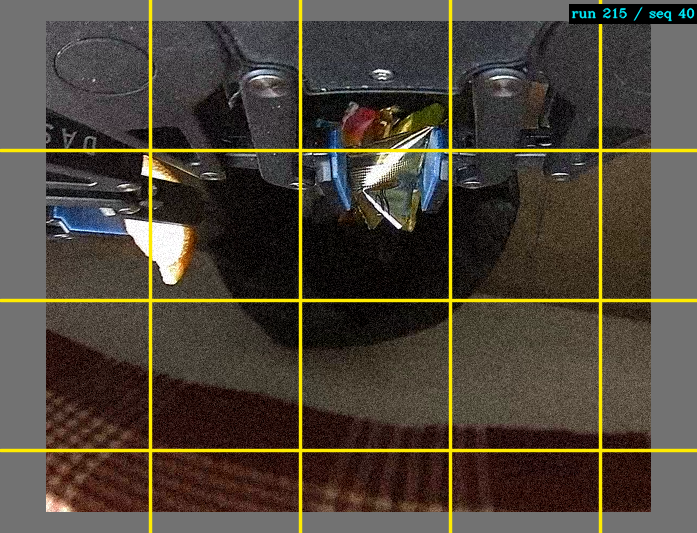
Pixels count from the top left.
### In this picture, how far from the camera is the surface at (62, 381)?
22.4 cm

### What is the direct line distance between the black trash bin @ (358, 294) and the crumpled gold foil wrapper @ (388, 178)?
29.3 cm

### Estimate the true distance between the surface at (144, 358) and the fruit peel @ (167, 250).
24.8 cm

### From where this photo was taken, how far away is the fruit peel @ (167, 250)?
17.6 cm

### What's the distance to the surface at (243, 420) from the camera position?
22.3 cm

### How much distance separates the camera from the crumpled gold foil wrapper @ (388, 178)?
13.6 cm

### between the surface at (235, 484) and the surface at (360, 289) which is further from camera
the surface at (360, 289)

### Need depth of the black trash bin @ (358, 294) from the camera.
42.3 cm

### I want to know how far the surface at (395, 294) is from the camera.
37.8 cm

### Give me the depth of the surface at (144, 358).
36.6 cm

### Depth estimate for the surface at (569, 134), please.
7.1 cm

